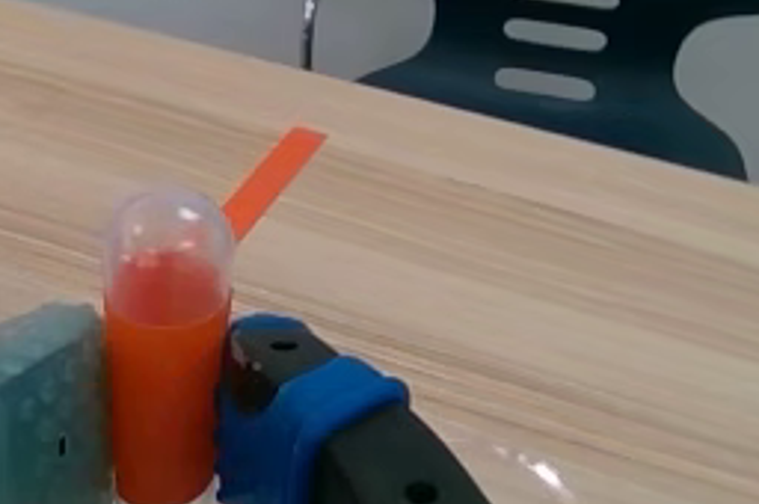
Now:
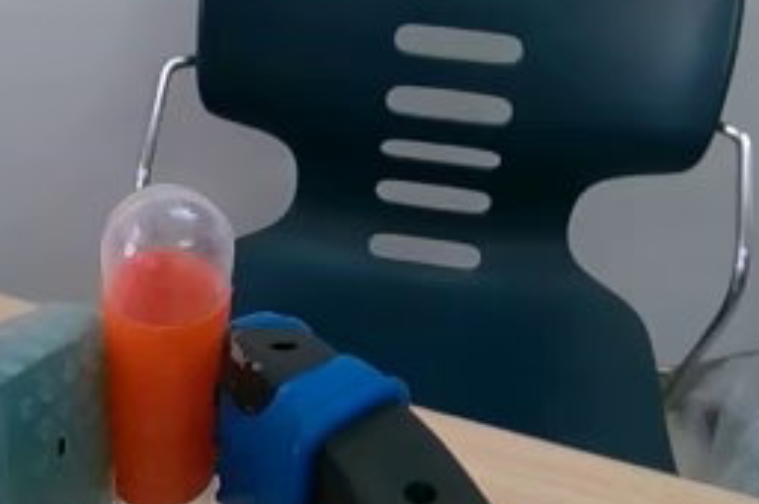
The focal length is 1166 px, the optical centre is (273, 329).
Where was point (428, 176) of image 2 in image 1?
[552, 15]
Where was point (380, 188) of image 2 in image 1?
[508, 26]
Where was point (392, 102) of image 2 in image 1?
out of view
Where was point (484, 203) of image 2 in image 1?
[601, 41]
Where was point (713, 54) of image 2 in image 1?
out of view
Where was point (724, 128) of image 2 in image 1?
out of view
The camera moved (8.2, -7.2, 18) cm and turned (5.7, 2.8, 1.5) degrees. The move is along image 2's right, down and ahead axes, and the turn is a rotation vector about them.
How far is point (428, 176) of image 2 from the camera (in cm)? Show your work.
Match in image 1: (552, 15)
Lens distortion: small
Without the rotation = (552, 15) rotated by (-5.7, -2.8, -1.5) degrees = (481, 133)
Disparity in x = 481 - 428 = 53 px
Pixels from centre = 481 - 273 = 208 px
Depth = (focal length · move right - pixels from centre · move ahead) / disparity = (1166 · 8.2 - 208 · 18) / 53 = (9561.2 - 3744) / 53 = 5817.2 / 53 = 109.8 cm
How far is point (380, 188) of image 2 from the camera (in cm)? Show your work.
Match in image 1: (508, 26)
Lens distortion: small
Without the rotation = (508, 26) rotated by (-5.7, -2.8, -1.5) degrees = (439, 144)
Disparity in x = 439 - 380 = 59 px
Pixels from centre = 439 - 273 = 166 px
Depth = (focal length · move right - pixels from centre · move ahead) / disparity = (1166 · 8.2 - 166 · 18) / 59 = (9561.2 - 2988) / 59 = 6573.2 / 59 = 111.4 cm
